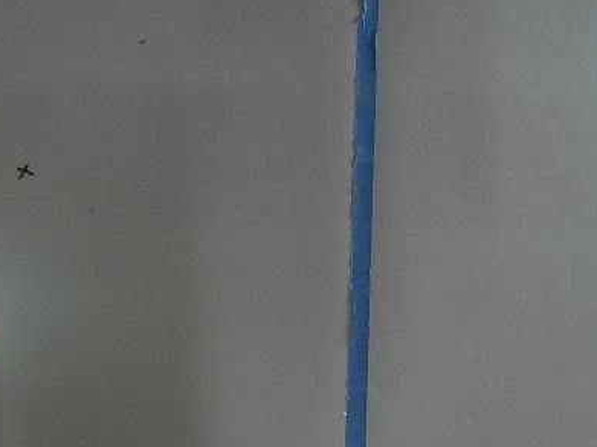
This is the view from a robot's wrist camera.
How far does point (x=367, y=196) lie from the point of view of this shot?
Around 35 cm.
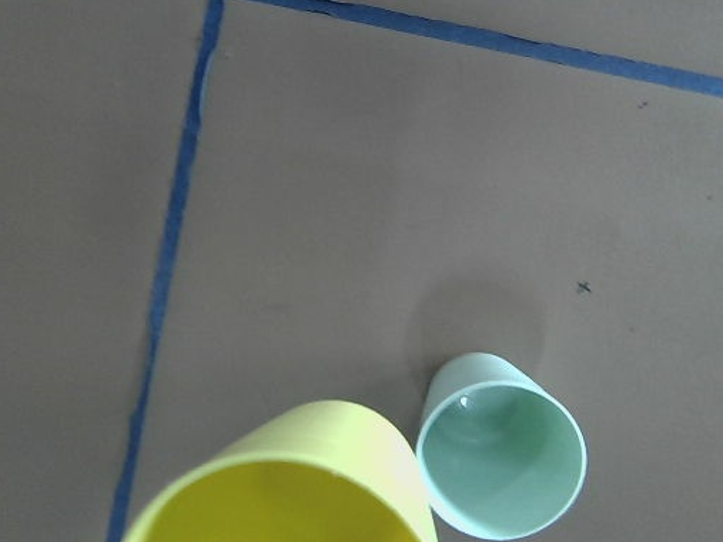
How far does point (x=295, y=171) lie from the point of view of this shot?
Around 37 cm.
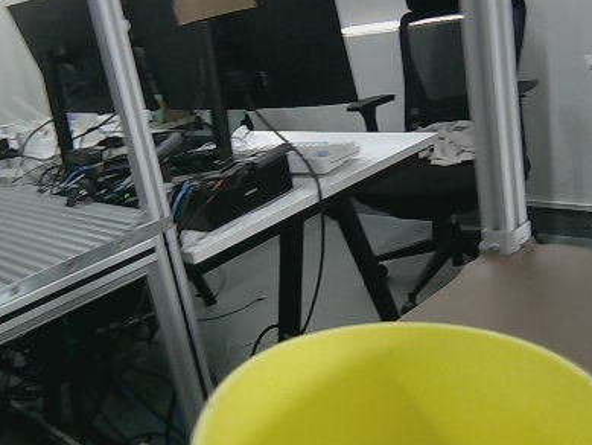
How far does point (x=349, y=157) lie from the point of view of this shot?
Around 151 cm.
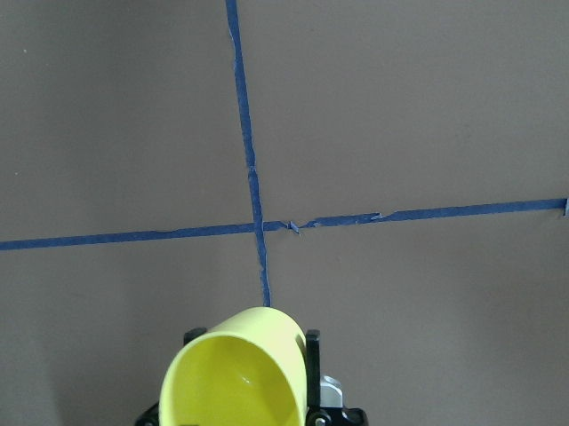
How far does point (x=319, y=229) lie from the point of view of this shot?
Around 42 cm.
